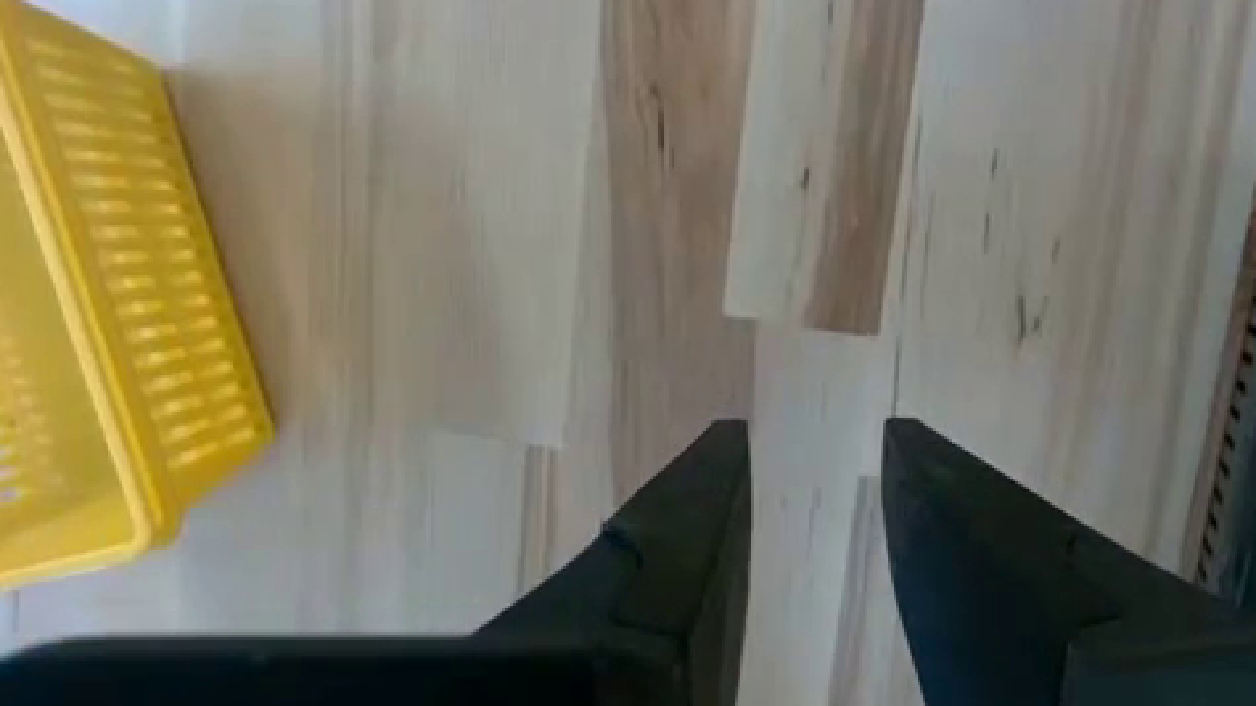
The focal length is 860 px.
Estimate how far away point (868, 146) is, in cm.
22.9
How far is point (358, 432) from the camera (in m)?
0.269
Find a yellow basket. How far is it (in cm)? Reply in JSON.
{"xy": [14, 310], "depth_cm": 28.0}
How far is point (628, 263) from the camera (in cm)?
24.6
